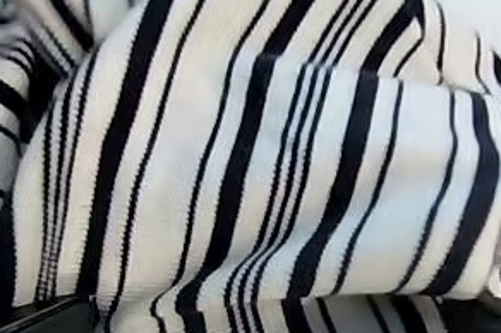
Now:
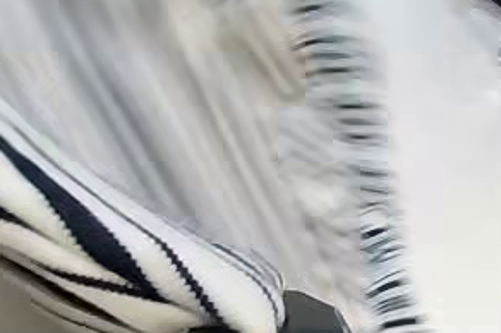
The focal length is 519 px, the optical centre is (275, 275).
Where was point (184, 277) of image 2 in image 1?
moved
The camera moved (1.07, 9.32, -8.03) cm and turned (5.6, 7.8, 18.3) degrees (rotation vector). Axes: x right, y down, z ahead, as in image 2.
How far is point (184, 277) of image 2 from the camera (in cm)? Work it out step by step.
In image 1: it moved, so can't triangulate
Depth by eye ≈ 7.7 cm
